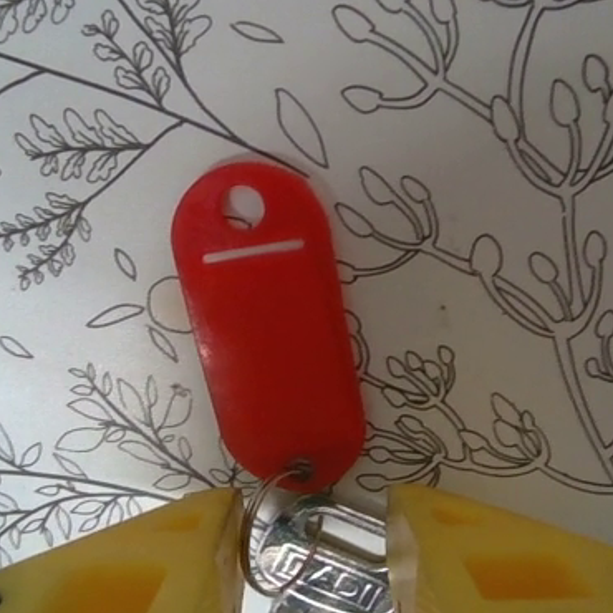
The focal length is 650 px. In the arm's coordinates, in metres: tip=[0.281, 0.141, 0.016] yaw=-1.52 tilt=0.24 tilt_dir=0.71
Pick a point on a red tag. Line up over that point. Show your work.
Red tag: at (269, 318)
Spot straight below the gripper: (320, 496)
Error right in the image ≈ -0.008 m
Error up in the image ≈ 0.028 m
Image right, in the arm's axes = (cos(yaw), sin(yaw)) = (cos(-1.52), sin(-1.52)) = (0.051, -0.999)
Image up, in the arm's axes = (-sin(yaw), cos(yaw)) = (0.999, 0.051)
Move = error right × image right + error up × image up = -0.008 × (0.051, -0.999) + 0.028 × (0.999, 0.051) = (0.028, 0.009) m
Target = tip + move = (0.281, 0.141) + (0.028, 0.009) = (0.309, 0.150) m
Length of the move = √(0.028² + 0.009²) = 0.029 m
Lined up before the move (within 0.02 m)? 0.029 ≥ 0.02, so no
